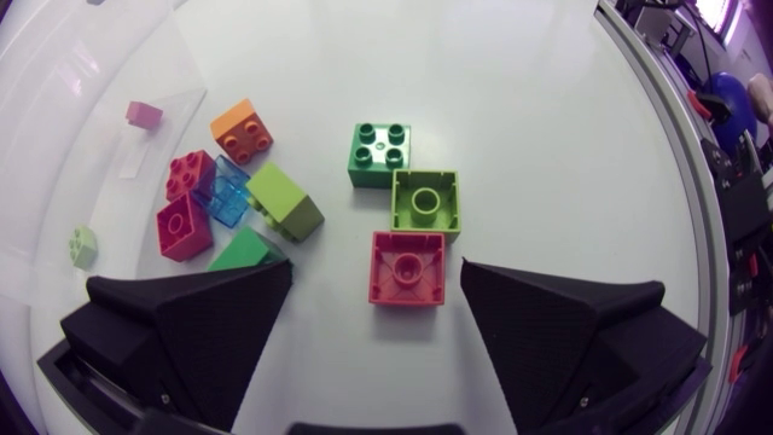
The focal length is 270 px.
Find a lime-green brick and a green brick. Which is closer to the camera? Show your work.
Lime-green brick: at (288, 209), depth ≈ 12.0 cm
Green brick: at (379, 152), depth ≈ 14.4 cm
Depths: 12.0 < 14.4
Closer to the camera: lime-green brick
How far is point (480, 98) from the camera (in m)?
0.18
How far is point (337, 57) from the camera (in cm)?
21.3
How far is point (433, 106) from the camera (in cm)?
17.8
